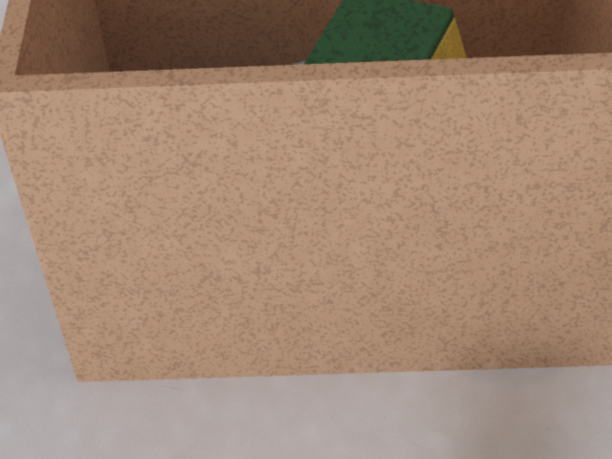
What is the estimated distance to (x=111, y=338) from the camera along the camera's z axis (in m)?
0.689

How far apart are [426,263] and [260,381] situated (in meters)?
0.131

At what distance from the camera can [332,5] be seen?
2.492 feet

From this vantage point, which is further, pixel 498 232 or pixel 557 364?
pixel 557 364

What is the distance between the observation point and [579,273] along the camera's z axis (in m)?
0.651

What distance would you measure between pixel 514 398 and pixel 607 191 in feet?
0.486

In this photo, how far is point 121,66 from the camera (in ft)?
2.606

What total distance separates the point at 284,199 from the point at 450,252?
9.2 cm

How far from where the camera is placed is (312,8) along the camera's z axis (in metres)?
0.761

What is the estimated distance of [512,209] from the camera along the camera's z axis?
2.015 feet

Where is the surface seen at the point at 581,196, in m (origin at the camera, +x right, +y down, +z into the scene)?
(0.131, -0.016, 0.607)

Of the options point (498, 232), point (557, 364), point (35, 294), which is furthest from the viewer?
point (35, 294)

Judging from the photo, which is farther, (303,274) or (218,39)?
(218,39)

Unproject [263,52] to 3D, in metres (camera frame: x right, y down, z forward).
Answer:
(-0.026, -0.109, 0.786)

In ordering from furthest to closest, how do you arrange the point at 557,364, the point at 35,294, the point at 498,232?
the point at 35,294 → the point at 557,364 → the point at 498,232

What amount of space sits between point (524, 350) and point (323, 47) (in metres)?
0.198

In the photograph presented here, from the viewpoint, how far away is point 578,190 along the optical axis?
604 mm

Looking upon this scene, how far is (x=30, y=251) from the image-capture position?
30.97 inches

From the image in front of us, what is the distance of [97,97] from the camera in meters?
0.557

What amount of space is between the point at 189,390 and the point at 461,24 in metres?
0.272

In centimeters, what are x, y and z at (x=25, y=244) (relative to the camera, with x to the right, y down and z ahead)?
(-17.3, 0.9, 79.0)

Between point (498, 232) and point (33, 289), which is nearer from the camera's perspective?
point (498, 232)

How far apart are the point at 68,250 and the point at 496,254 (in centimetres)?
21.3
